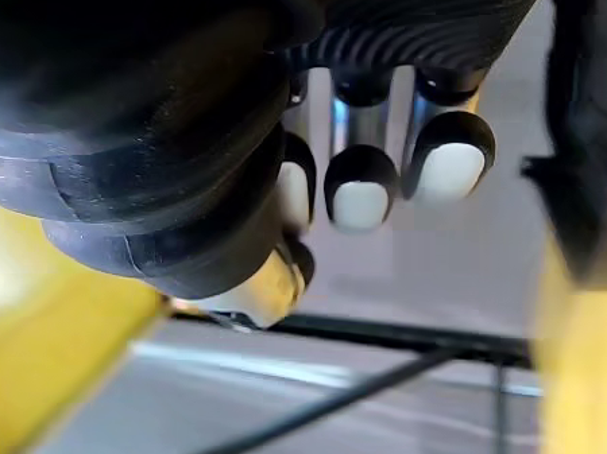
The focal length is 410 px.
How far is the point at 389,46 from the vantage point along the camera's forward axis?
0.088m

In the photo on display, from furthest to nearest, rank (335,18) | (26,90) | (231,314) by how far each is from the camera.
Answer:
1. (231,314)
2. (335,18)
3. (26,90)

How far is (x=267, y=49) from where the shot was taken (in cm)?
6.2

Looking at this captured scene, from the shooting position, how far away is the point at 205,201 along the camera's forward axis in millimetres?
71

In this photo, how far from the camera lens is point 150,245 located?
7.4 centimetres

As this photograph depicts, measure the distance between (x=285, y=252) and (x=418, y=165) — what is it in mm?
50

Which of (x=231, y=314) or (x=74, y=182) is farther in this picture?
(x=231, y=314)

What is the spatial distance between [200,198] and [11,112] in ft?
0.094

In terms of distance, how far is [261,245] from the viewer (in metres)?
0.096

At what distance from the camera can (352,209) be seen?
0.132m

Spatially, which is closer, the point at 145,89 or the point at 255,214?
the point at 145,89

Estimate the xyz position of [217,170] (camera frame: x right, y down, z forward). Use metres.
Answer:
(-0.013, -0.009, 0.062)

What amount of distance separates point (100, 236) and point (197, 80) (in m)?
0.036

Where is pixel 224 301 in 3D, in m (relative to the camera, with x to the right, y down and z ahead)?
(-0.020, 0.019, 0.102)

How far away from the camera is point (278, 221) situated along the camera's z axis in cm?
10.8

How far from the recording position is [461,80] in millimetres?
109

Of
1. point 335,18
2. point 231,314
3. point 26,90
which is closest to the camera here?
point 26,90

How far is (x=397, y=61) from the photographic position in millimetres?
94

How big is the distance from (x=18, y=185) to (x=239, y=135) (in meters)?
0.033

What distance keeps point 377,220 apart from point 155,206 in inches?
3.49

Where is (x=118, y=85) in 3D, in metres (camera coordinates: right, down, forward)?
(-0.021, -0.016, 0.045)

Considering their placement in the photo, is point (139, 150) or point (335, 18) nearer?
point (139, 150)

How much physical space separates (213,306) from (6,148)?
61mm
